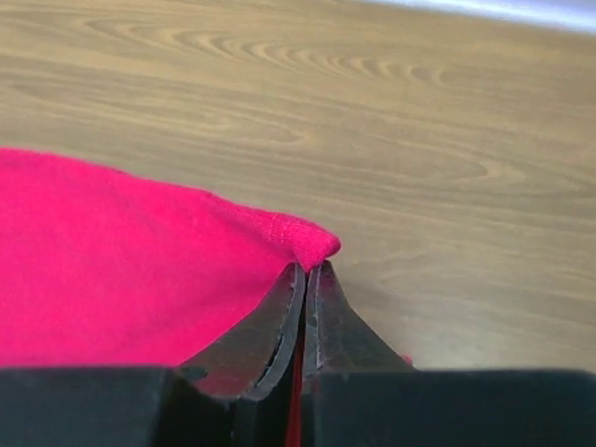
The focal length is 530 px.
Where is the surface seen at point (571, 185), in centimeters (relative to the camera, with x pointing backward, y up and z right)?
(-38.6, 2.8, 20.6)

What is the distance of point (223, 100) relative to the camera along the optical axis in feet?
1.483

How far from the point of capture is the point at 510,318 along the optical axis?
0.370m

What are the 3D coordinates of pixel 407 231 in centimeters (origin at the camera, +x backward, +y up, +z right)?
(-39.8, -0.6, 8.3)

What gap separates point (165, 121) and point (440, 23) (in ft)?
0.815

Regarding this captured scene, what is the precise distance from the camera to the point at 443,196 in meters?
0.400

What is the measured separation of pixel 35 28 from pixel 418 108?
1.199 ft

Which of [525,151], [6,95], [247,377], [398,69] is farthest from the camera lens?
[6,95]

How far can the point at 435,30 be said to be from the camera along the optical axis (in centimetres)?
43.7

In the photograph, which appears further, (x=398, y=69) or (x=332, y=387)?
(x=398, y=69)

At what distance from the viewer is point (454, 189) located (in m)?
0.400

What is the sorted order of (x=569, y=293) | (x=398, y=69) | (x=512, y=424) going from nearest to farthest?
(x=512, y=424) → (x=569, y=293) → (x=398, y=69)

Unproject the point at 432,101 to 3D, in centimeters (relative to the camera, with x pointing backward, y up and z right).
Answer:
(-42.1, 9.9, 10.9)

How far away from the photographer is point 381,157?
0.416 metres

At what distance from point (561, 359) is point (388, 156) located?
0.193 m

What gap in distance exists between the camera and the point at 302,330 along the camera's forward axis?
9.7 centimetres

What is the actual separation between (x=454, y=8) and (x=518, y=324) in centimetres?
26.6

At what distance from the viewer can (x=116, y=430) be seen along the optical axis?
33 millimetres

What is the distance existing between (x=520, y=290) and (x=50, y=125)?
1.353ft

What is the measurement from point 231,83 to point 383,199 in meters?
0.166

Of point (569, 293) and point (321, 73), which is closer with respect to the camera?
point (569, 293)

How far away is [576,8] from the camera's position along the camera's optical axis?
0.416m
